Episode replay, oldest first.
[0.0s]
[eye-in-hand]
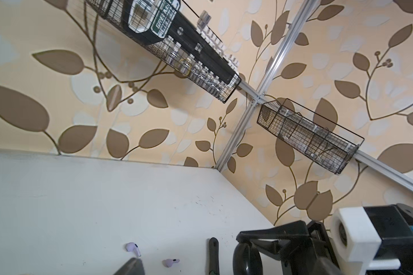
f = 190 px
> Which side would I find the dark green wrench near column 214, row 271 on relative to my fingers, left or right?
Left.
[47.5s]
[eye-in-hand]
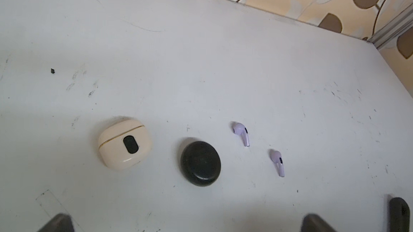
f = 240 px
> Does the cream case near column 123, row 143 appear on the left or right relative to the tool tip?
Left.
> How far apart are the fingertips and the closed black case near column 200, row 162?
Approx. 18.3 cm.
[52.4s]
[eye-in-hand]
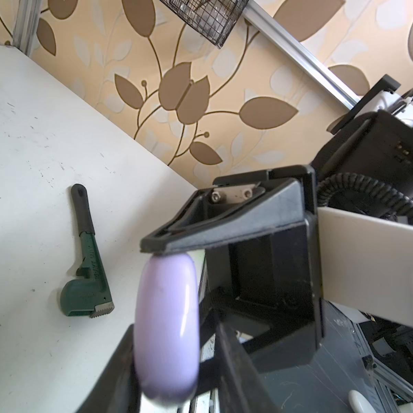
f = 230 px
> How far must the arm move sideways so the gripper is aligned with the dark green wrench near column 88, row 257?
Left: 12.7 cm.
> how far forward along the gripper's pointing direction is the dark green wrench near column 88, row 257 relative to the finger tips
Approx. 20.2 cm.
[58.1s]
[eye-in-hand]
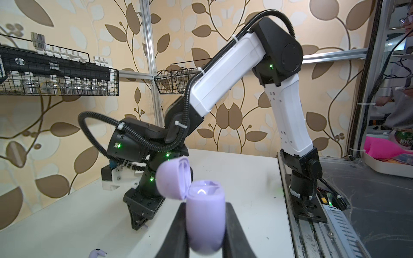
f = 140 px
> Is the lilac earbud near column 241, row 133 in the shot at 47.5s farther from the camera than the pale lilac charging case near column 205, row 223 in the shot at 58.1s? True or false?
True.
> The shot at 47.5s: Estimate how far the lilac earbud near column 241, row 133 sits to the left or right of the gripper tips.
Right: 7.9 cm.
